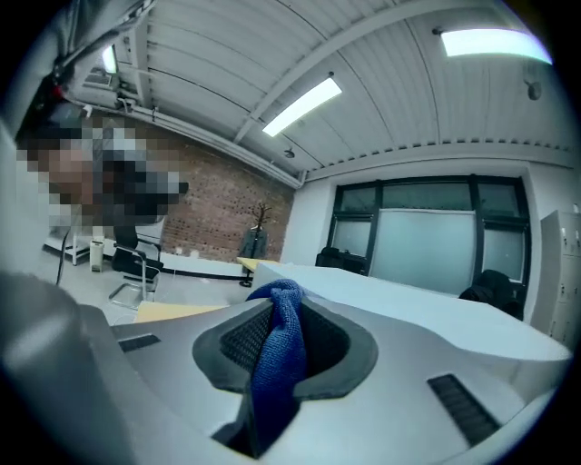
farther of the point at (273, 230) and the point at (251, 230):
the point at (273, 230)
farther of the point at (228, 240) and the point at (379, 202):
the point at (228, 240)
measured depth of the point at (220, 183):
8 feet
further back: the point at (276, 222) or the point at (399, 194):
the point at (276, 222)
the point at (220, 183) ↔ the point at (273, 230) distance:
5 feet
